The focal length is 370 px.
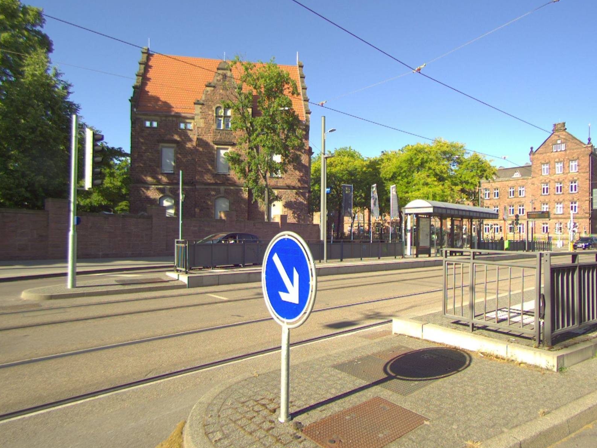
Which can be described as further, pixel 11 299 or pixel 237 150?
pixel 237 150

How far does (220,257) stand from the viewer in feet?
41.6

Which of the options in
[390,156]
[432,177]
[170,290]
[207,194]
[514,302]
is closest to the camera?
[514,302]

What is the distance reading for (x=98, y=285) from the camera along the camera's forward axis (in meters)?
8.98

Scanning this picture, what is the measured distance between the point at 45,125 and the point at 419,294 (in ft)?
59.6

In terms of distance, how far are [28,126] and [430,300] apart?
19.4 metres

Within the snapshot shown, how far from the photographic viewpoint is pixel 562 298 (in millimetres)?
4410

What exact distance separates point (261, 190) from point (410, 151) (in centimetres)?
2020

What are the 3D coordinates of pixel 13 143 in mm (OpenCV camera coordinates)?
(-13732, -3693, 17675)

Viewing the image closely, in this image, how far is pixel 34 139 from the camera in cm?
1770

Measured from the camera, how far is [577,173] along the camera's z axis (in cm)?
7161

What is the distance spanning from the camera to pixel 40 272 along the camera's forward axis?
11.9 metres

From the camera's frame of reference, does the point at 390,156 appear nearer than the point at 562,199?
Yes

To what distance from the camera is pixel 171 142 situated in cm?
3619

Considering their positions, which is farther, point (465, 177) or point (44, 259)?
point (465, 177)

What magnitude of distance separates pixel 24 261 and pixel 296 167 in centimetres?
2727

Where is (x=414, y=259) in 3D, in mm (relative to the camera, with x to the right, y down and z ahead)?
(5466, 1624, 17592)

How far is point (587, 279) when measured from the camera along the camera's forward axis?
4744mm

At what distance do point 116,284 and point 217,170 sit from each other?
28461mm

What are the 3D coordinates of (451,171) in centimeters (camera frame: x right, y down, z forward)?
(1854, -608, 4544)

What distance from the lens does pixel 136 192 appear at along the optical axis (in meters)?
35.5

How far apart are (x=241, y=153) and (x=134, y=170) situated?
10419 millimetres

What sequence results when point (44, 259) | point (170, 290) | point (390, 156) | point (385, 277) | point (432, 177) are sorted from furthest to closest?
1. point (390, 156)
2. point (432, 177)
3. point (44, 259)
4. point (385, 277)
5. point (170, 290)
